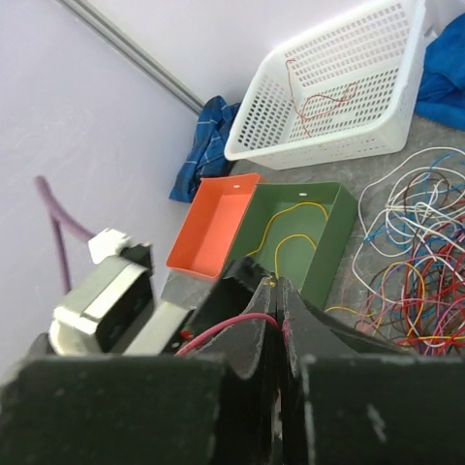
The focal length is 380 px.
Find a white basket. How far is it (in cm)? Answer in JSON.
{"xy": [360, 58], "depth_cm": 67.7}
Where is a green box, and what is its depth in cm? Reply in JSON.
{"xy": [311, 268], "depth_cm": 50.3}
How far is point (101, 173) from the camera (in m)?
0.82
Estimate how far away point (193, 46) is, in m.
0.81
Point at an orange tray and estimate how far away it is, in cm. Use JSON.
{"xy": [200, 251], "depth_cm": 79.4}
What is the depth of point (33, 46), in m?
0.73
